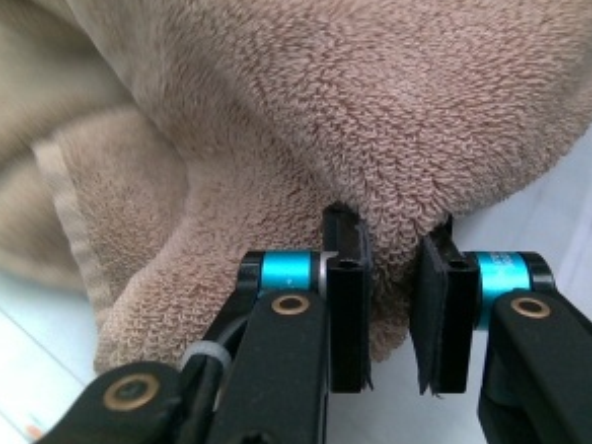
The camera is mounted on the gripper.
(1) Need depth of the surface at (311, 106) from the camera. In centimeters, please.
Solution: 9.7
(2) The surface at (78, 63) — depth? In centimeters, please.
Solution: 21.3
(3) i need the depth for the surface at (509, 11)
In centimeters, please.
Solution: 10.7
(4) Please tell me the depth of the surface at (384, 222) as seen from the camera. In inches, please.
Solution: 3.6
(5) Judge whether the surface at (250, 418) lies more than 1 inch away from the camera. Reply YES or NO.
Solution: YES.
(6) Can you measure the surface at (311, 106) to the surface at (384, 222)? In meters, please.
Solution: 0.030
